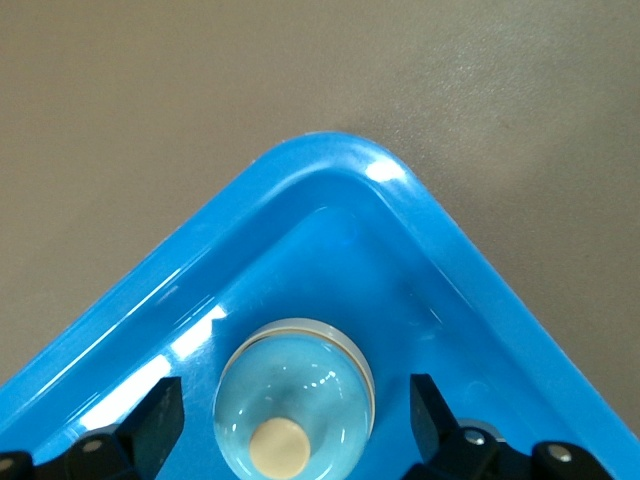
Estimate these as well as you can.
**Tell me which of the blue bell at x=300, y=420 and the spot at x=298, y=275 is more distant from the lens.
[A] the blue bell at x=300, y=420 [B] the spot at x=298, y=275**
B

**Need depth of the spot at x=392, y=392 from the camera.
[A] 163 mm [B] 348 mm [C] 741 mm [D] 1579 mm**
A

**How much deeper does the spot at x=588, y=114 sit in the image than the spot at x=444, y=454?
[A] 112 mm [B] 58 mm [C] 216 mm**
B

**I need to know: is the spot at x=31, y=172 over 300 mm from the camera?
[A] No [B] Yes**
A

